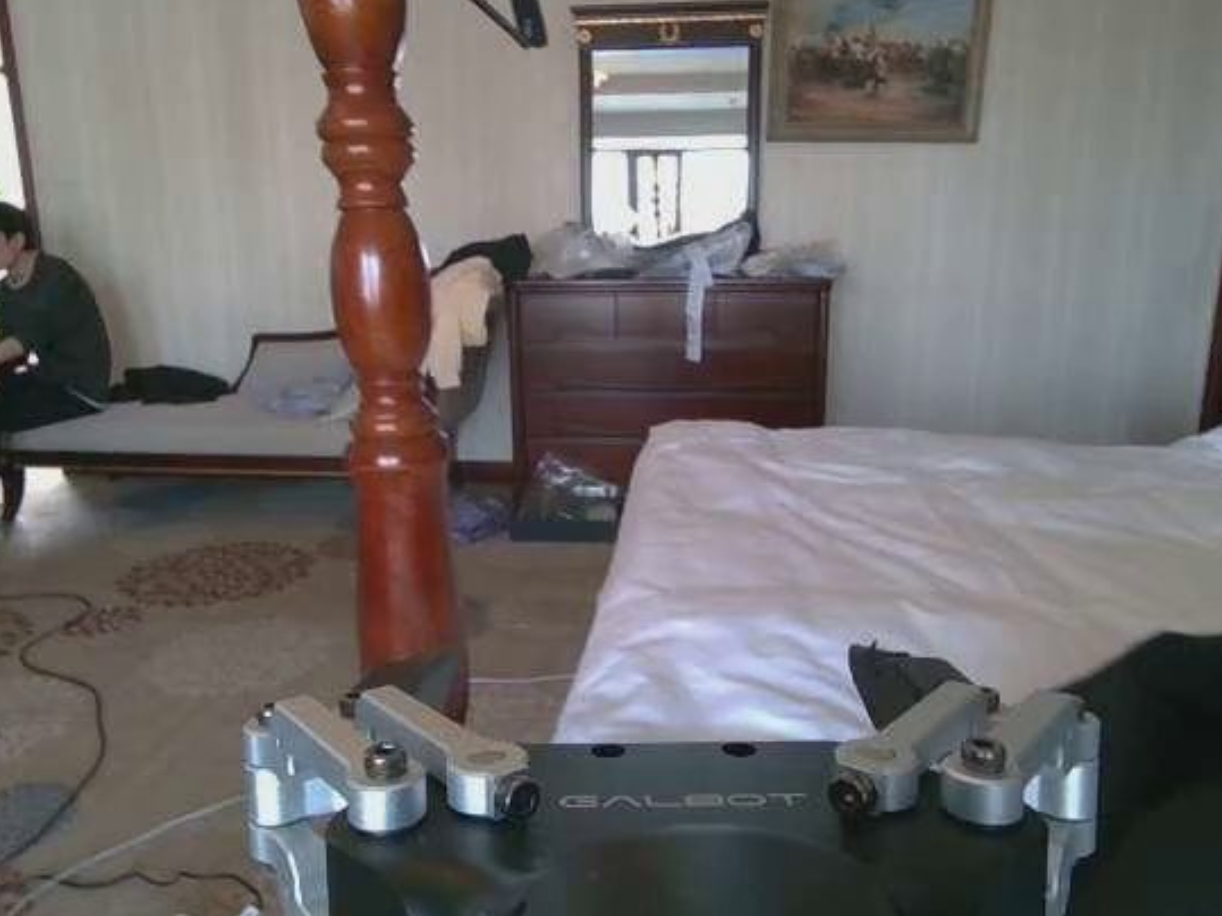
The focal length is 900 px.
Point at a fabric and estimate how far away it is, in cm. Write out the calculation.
Position in the image: (51, 314)
Edges: (36, 360), (91, 291)
Size in the image = sqrt((91 - 36)**2 + (360 - 291)**2) = 88 px
Real size ~ 31.9 cm
Depth = focal length * real size / size in the image = 900 * 31.9 / 88 = 326.2 cm
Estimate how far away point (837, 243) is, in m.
3.61
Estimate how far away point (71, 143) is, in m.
3.80
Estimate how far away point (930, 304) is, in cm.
363.1
